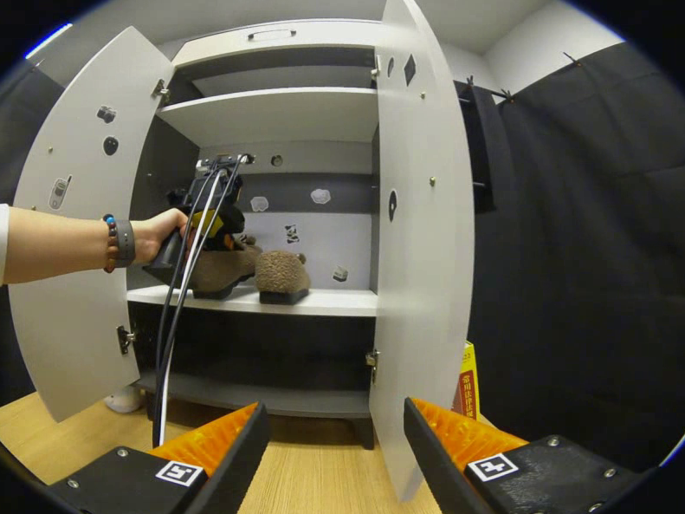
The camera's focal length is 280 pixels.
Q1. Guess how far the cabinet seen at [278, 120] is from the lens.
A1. Roughly 0.581 metres.

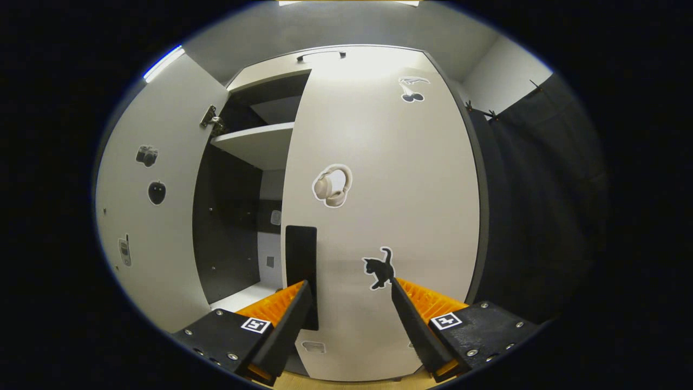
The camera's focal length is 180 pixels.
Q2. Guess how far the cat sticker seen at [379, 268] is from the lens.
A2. Roughly 0.183 metres.

